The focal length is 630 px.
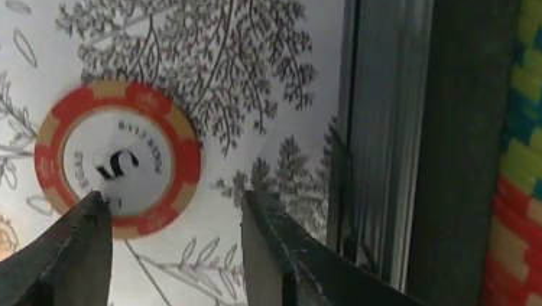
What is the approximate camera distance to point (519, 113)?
0.312ft

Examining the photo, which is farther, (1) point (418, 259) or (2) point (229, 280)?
(2) point (229, 280)

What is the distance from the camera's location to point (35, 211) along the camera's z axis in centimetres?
15.0

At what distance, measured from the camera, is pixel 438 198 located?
0.101 meters

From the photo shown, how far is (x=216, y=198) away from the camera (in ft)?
0.501

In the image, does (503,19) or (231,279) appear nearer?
(503,19)

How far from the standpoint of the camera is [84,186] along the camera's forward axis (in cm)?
14.8

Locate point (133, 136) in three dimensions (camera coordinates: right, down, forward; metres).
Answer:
(-0.033, -0.004, 0.146)

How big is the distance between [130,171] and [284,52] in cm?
4.6

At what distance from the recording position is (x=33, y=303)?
80mm

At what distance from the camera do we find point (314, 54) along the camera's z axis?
144 millimetres

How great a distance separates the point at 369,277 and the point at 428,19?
38 millimetres

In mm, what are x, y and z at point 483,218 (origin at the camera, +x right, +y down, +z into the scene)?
(32, 10, 102)

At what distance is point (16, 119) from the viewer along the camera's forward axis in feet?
0.469

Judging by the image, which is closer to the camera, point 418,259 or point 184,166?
point 418,259

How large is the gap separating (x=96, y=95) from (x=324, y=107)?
0.175 ft

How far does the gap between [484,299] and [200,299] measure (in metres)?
0.077

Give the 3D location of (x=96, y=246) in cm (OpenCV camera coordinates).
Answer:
(-3.5, 1.8, 12.0)

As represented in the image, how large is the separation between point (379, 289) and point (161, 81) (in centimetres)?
7.5

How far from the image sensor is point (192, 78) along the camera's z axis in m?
0.143
